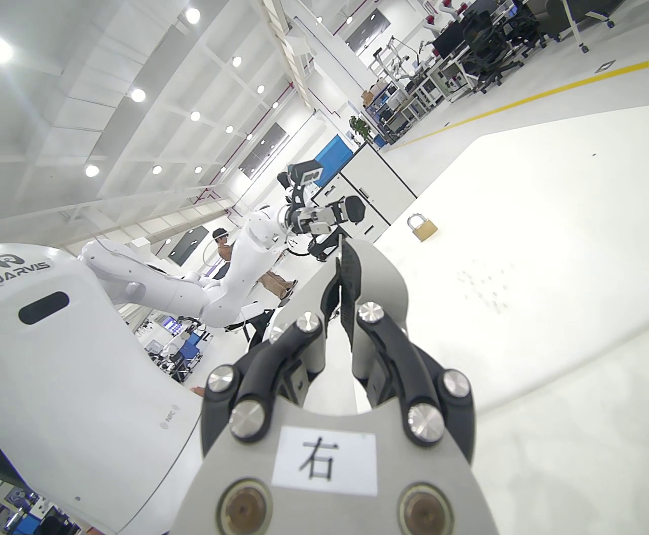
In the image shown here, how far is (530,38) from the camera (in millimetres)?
3039

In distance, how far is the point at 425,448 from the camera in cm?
5.3

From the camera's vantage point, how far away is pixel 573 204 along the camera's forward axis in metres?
0.288

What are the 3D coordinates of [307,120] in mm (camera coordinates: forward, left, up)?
(5587, 463, 3034)

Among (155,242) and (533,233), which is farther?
(155,242)

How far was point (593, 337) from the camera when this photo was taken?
18.6 cm

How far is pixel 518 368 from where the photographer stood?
21.9cm

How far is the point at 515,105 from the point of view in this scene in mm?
2404

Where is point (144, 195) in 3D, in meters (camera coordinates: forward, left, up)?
(4.503, 3.476, 1.078)

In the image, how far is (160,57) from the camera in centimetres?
280.3

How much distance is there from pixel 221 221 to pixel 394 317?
6125 millimetres

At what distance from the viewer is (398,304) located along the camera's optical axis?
9.1 cm

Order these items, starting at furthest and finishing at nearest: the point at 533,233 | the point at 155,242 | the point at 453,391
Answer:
1. the point at 155,242
2. the point at 533,233
3. the point at 453,391

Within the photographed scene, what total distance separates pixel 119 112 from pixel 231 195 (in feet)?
9.814

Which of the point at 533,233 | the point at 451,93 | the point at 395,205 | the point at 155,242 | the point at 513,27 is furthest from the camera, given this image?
the point at 155,242

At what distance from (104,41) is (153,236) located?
3.492 meters

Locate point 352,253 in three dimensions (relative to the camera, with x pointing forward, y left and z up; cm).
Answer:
(11.3, -1.2, 0.0)

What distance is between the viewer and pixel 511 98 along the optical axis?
260.8cm

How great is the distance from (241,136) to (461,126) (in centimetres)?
456.7

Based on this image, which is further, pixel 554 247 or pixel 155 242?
pixel 155 242

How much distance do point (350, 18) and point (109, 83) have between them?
4898 mm

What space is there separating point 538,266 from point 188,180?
20.769 feet

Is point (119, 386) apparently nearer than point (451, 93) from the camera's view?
Yes
